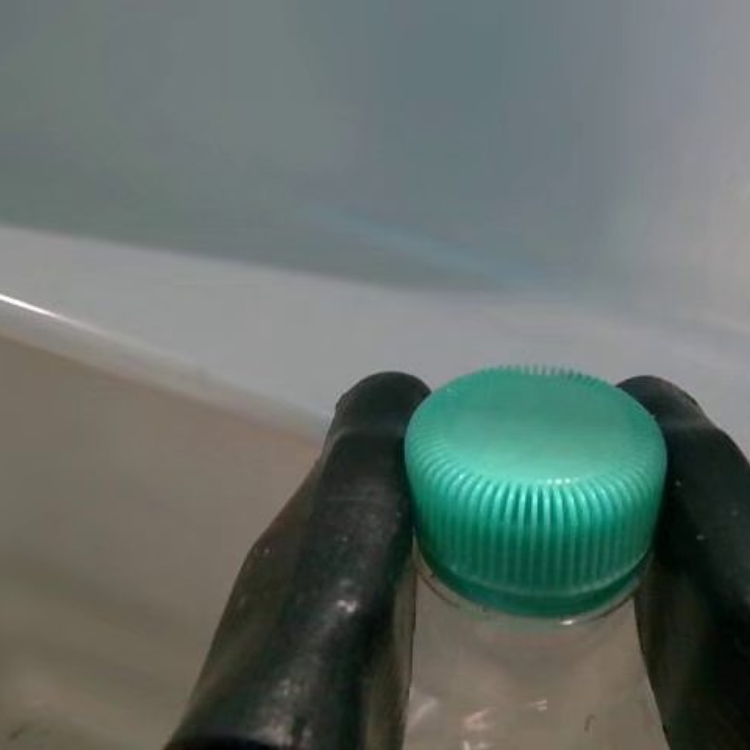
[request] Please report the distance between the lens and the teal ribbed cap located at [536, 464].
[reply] ~68 millimeters
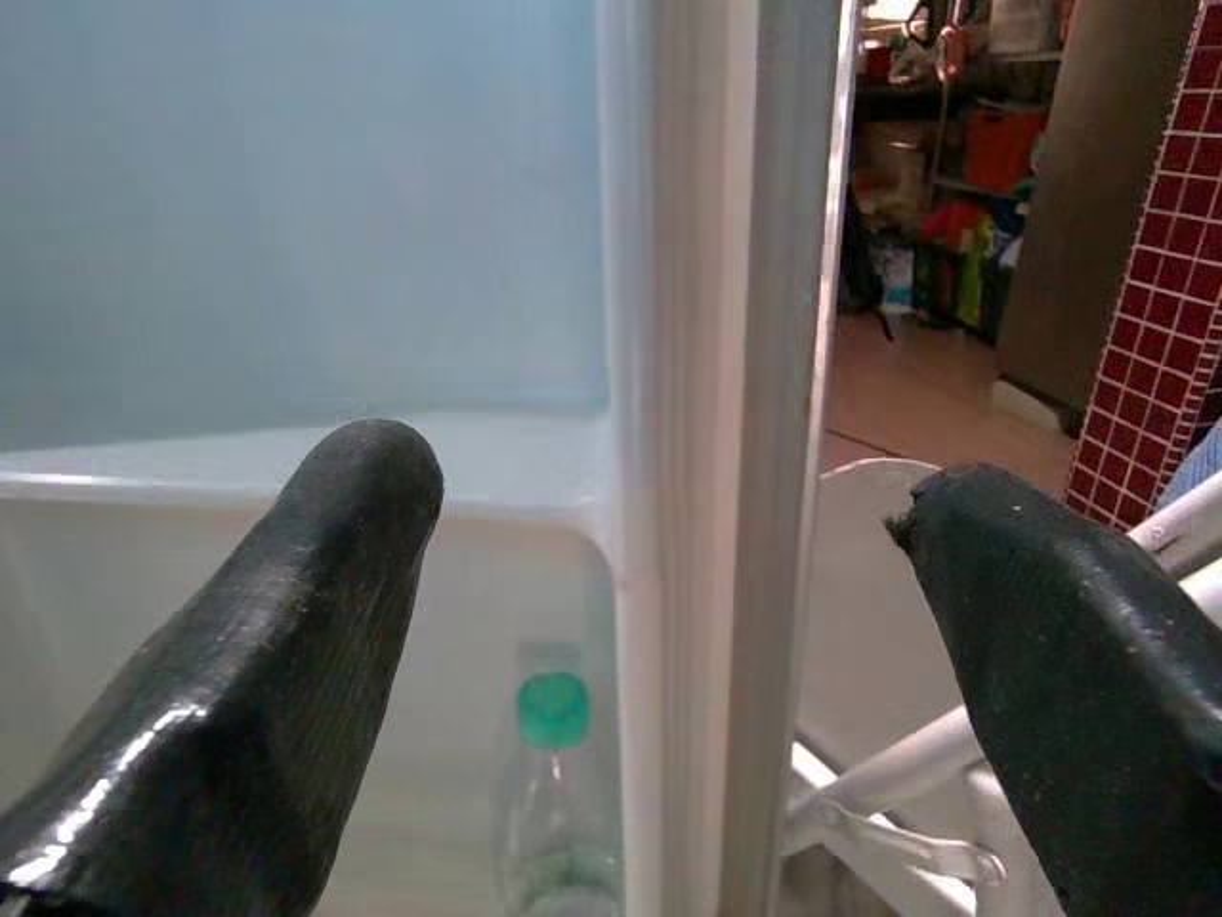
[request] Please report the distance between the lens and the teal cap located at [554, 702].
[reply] ~312 millimeters
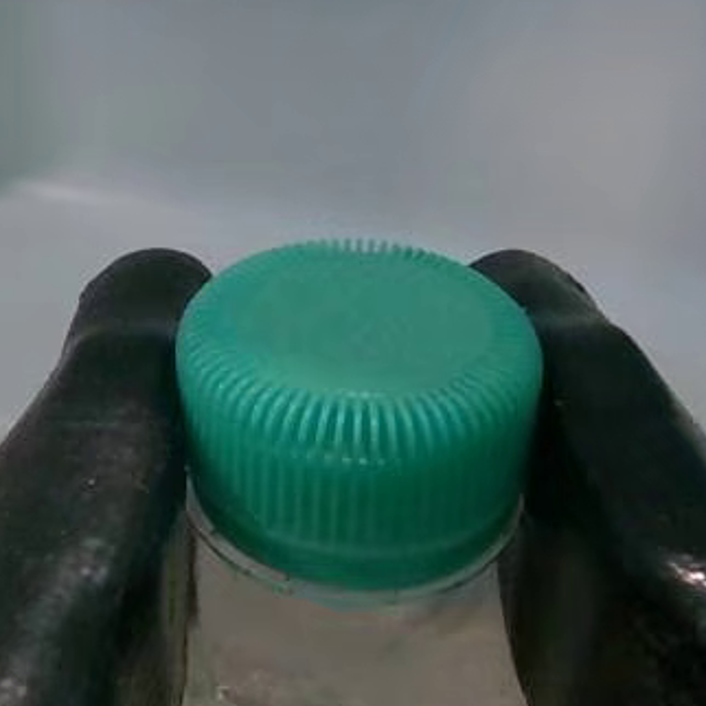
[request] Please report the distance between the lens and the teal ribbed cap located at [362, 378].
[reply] ~65 millimeters
